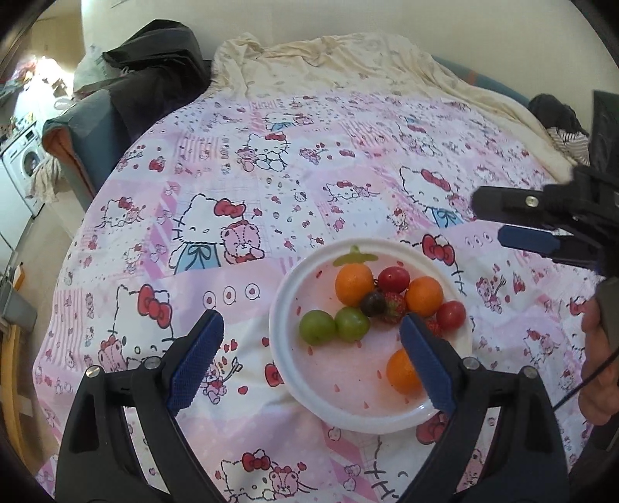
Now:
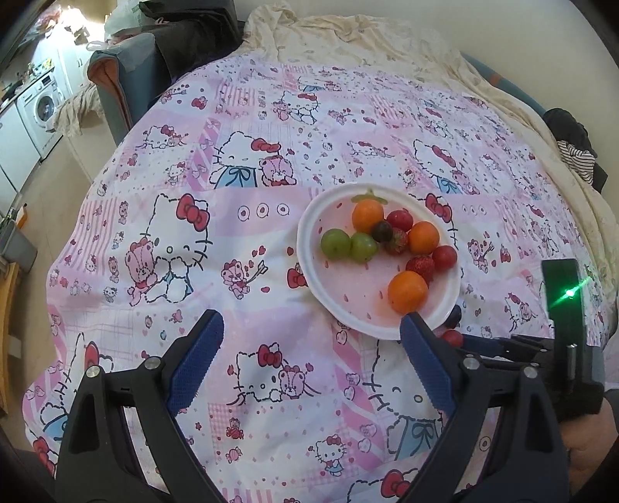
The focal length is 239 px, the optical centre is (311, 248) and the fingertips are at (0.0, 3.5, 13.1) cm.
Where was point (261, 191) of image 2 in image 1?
[226, 271]
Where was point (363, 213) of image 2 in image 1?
[347, 284]
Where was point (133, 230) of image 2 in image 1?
[101, 325]
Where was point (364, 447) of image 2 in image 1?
out of view
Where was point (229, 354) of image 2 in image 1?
[213, 460]
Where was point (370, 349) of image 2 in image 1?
[370, 439]
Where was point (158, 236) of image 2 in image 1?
[124, 334]
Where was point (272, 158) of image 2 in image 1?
[236, 225]
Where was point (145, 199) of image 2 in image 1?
[107, 291]
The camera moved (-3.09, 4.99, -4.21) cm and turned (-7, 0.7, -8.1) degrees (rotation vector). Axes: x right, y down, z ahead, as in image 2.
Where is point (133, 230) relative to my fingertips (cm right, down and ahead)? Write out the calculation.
In image 1: (101, 325)
Lens distortion: too large to triangulate
Depth: about 21.4 cm
Right of the camera: about -20.0 cm
Down from the camera: about -2.1 cm
From the fingertips = (right, down, depth) - fingertips = (-20.0, -2.1, 21.4) - (0.0, 3.5, 13.1) = (-20.0, -5.6, 8.3) cm
If I closed now, would that point be between the fingertips? no
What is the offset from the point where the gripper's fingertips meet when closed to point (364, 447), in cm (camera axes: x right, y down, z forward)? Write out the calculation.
In image 1: out of view, so can't triangulate
Depth: about 13.9 cm
Right of the camera: about 4.3 cm
Down from the camera: about 16.0 cm
From the fingertips = (right, down, depth) - fingertips = (4.3, 16.0, 13.9) - (0.0, 3.5, 13.1) = (4.3, 12.5, 0.8) cm
If I closed now, would that point be between the fingertips? no
